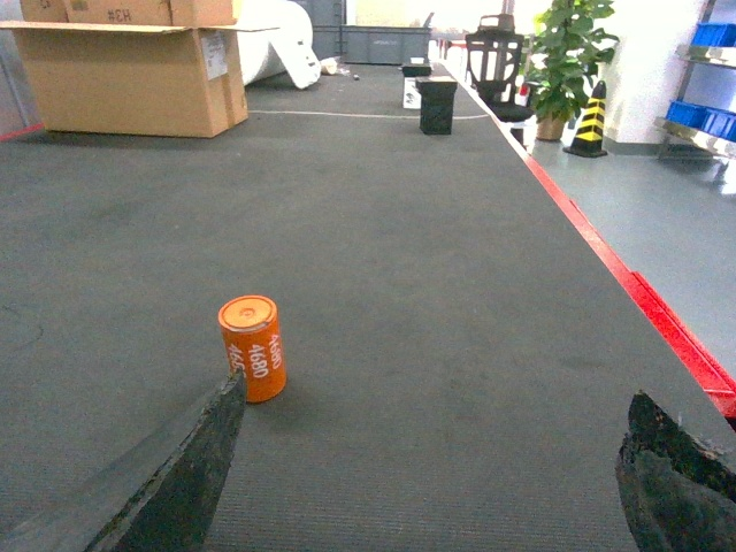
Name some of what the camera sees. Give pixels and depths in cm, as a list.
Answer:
- orange cap [254,346]: 36.1 cm

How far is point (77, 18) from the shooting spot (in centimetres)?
107.6

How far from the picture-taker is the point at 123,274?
577mm

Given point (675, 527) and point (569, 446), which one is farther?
point (569, 446)

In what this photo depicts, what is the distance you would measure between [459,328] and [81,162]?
91.8 cm

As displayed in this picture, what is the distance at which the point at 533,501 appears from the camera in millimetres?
323

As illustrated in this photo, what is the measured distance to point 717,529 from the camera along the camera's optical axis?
2.77 inches

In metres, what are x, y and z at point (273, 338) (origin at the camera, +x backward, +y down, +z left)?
(-0.370, 0.042, 0.082)

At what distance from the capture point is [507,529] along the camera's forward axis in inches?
12.15

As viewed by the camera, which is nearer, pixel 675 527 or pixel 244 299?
pixel 675 527

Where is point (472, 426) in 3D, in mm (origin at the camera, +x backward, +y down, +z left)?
(-378, 114, -79)

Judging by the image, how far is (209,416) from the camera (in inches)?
3.37

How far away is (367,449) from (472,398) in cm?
10.5

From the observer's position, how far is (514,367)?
44.0 centimetres

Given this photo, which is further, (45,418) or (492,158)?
(492,158)

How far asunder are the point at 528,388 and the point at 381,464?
0.514ft

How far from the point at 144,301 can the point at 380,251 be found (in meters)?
0.304

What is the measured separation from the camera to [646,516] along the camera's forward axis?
87 millimetres
